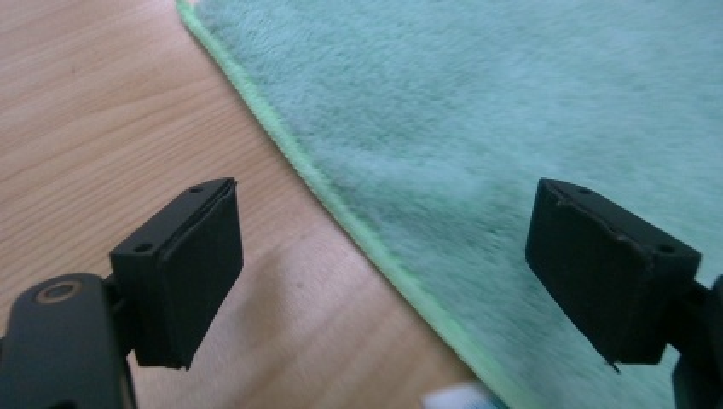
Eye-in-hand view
**nearer the camera? the point at (510,17) or the cloth at (514,128)
Reply in plain English. If something is missing from the image, reply 'skip'.**
Should be the cloth at (514,128).

**depth from camera for the point at (563,55)
Reply in plain English.**
That's 0.15 m.

